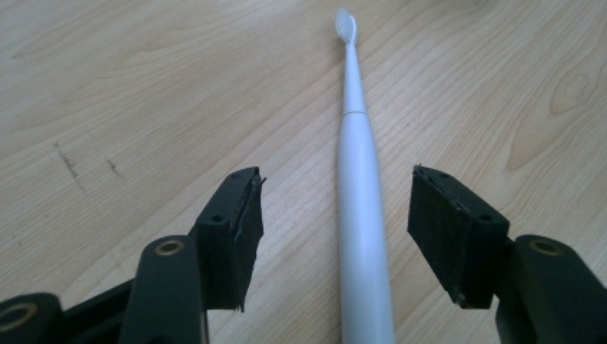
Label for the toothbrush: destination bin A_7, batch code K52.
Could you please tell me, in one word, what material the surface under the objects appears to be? Wood
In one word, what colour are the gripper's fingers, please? Black
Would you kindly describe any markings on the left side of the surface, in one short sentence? There are a couple of small dark scuff marks on it.
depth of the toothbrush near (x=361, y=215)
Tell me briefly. The toothbrush near (x=361, y=215) appears at a camera distance of 166 mm.
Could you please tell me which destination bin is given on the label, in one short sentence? The destination bin is A_7.
